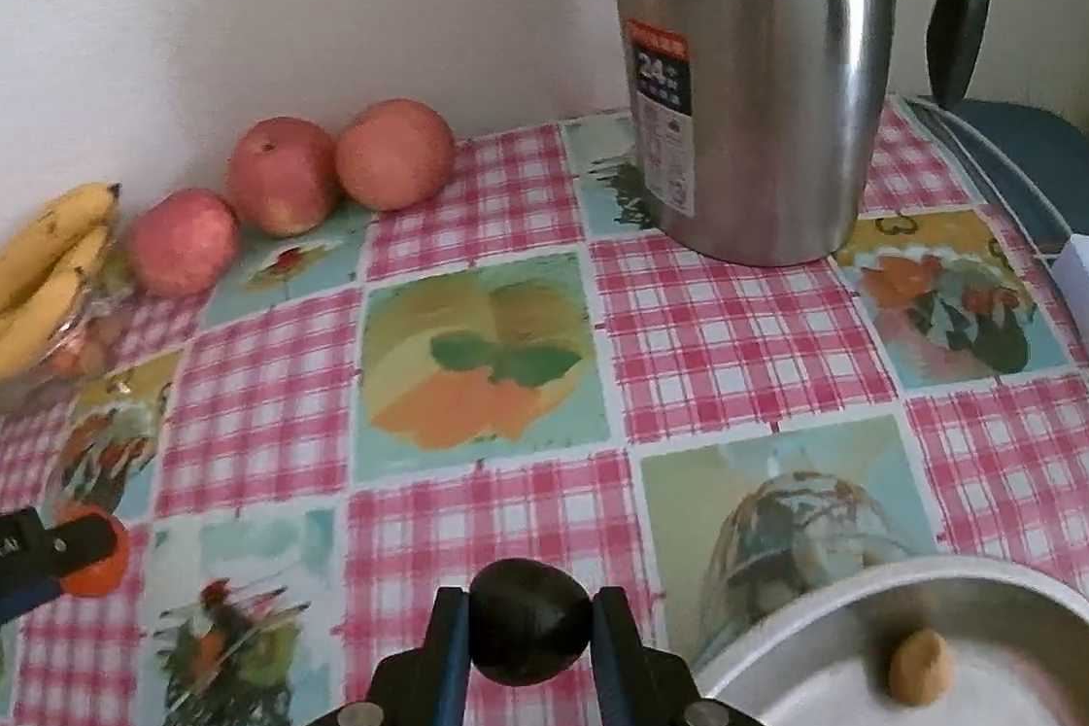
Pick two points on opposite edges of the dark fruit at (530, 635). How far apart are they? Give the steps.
Real span ≈ 2.6 cm
Edges: (530, 560), (530, 685)
Span in pixels = 685 − 560 = 125 px
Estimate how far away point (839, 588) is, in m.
0.17
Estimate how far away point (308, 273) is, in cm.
33.4
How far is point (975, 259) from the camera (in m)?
0.24
